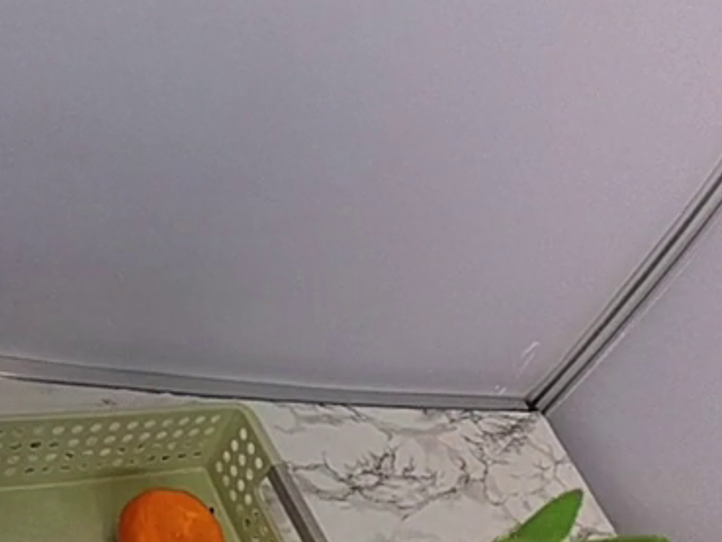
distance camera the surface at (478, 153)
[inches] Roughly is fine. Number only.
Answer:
24
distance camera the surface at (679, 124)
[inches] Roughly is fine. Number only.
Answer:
28
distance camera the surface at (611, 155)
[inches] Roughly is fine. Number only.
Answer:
27
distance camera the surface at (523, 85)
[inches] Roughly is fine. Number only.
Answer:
23
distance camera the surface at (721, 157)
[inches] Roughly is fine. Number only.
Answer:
31
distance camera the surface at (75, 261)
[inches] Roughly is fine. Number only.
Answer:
20
